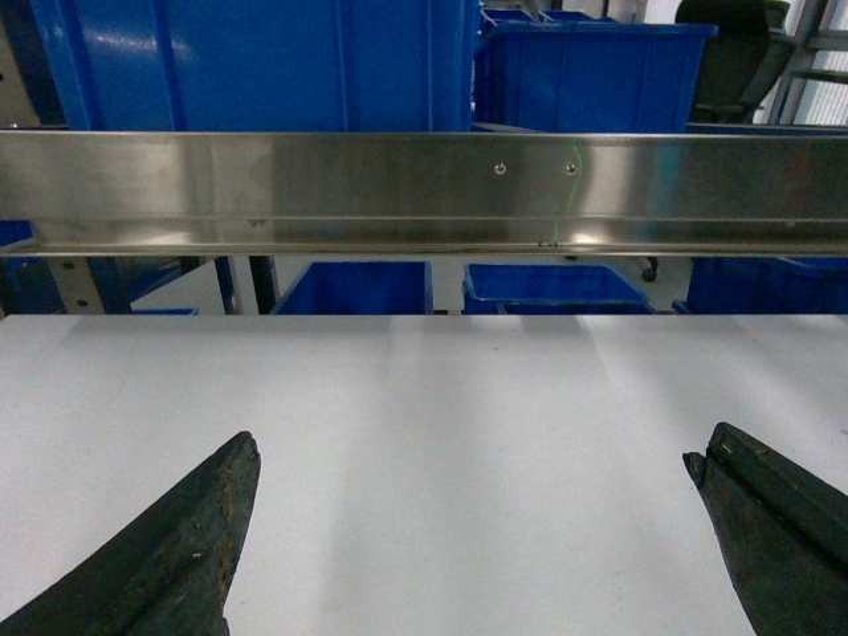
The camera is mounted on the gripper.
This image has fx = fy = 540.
How far is the deep blue plastic crates at <266, 60> displaced sideways from the gripper fingers? I need it in centimeters. Number only. Count right as positive. -13.1
Homework: in the wrist camera image, how far above or below the gripper axis is the deep blue plastic crates at <266, 60>? I need it in centimeters. Number only. Use signs: + is down. -4.3
Is the deep blue plastic crates at <266, 60> still farther away than 23cm along the line the tool tip is pointing? yep
